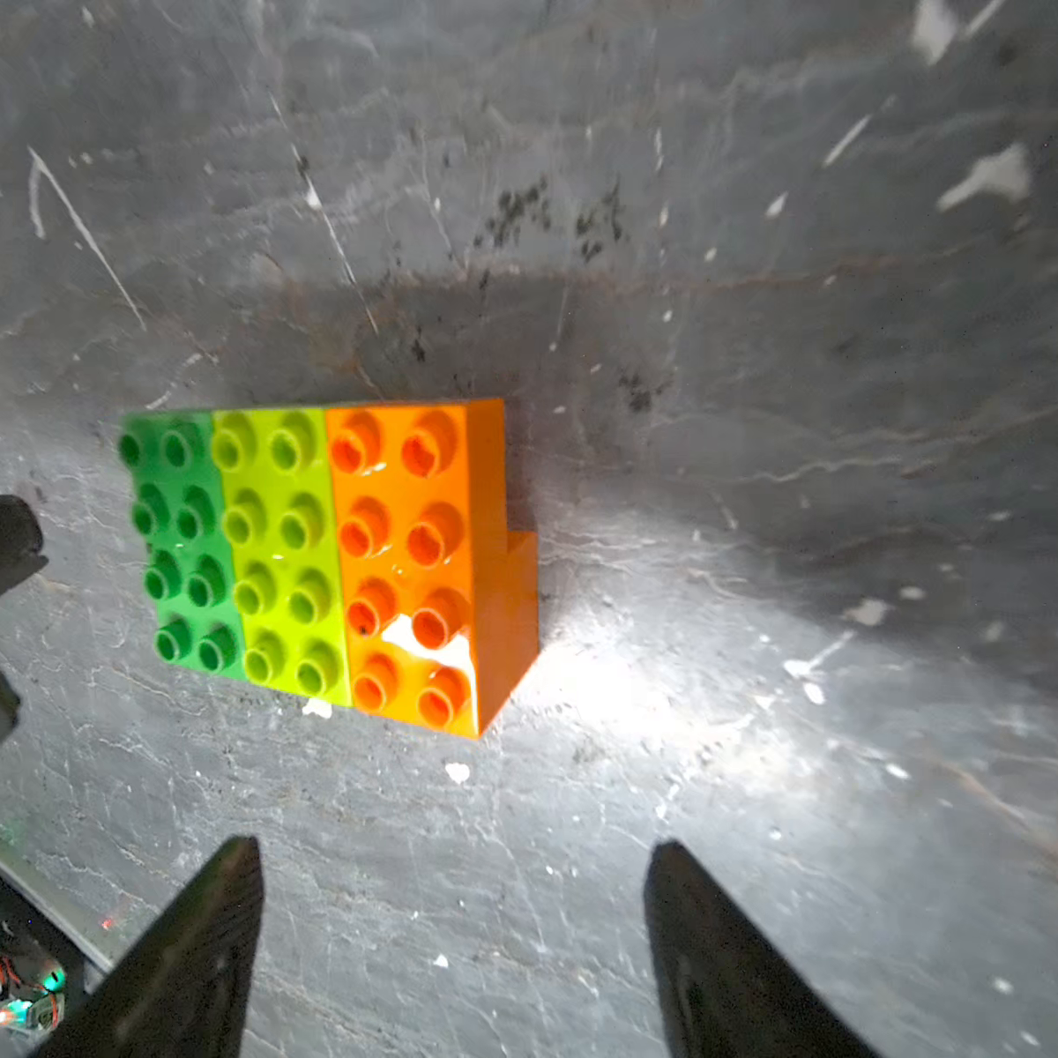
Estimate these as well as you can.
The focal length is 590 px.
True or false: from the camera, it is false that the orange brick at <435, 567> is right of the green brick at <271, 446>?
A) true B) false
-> B
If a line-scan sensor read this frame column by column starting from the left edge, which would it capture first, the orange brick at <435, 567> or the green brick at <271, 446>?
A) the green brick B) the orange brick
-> A
